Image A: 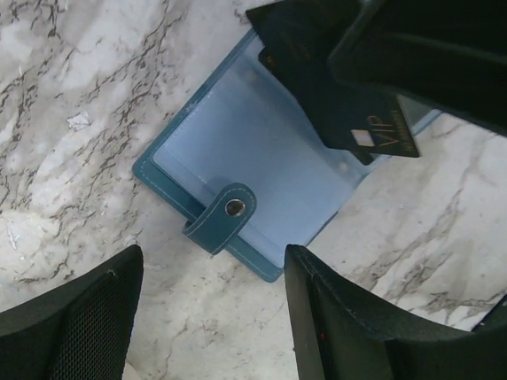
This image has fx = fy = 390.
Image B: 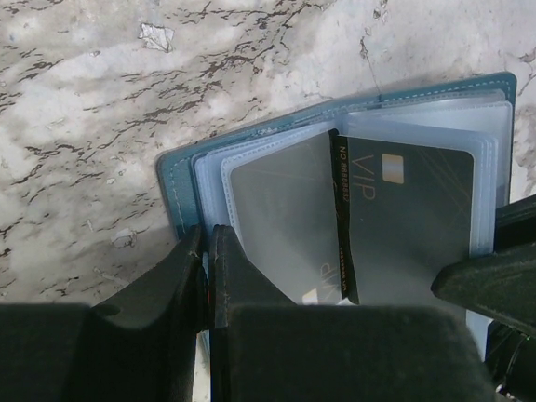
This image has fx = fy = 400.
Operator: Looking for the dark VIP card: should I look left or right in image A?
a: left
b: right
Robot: b
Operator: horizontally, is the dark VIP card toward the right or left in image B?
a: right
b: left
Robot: a
